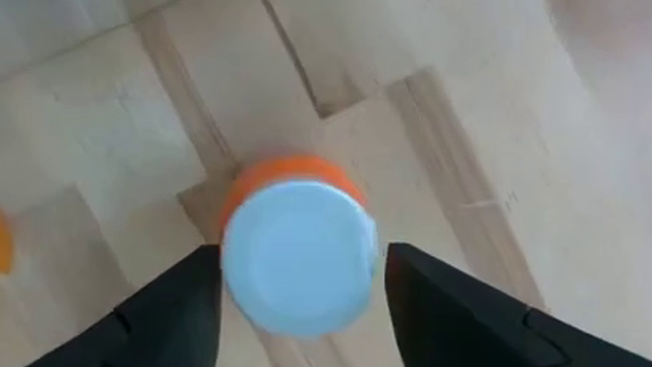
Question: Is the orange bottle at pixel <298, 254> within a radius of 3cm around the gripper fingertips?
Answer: Yes

